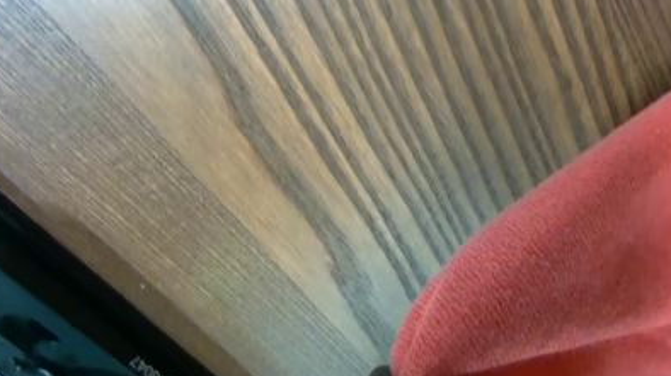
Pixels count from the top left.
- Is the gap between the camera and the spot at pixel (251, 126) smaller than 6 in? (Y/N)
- N.
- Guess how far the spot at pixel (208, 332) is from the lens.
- 10.6 in.
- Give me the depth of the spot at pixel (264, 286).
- 9.5 in.
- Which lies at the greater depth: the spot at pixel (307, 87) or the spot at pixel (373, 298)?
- The spot at pixel (373, 298).
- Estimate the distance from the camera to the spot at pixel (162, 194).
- 8.8 in.
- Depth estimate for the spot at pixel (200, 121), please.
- 7.8 in.
